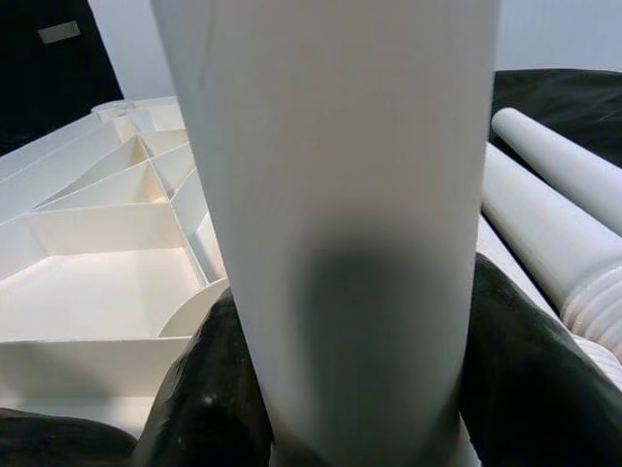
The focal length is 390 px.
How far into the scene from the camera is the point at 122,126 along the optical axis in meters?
0.469

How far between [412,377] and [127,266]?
8.65 inches

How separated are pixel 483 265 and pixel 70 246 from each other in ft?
0.848

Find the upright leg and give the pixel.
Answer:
(339, 224)

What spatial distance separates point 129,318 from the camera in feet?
0.643

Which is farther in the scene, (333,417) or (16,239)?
(16,239)

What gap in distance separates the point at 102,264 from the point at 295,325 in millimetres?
224

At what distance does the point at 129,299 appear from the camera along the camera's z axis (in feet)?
0.692

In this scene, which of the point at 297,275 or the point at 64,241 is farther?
the point at 64,241

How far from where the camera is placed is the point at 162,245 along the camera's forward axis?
251 mm

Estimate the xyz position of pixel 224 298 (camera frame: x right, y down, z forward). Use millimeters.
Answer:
(-15, 12, 70)

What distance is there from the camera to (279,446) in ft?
0.214

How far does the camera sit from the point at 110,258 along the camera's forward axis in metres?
0.246

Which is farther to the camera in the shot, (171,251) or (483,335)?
(171,251)

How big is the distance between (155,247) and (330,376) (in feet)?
0.722

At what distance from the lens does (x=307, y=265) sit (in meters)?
0.051

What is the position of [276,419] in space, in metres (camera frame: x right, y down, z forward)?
(-0.005, 0.030, 0.062)

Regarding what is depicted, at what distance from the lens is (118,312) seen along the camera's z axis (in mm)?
201
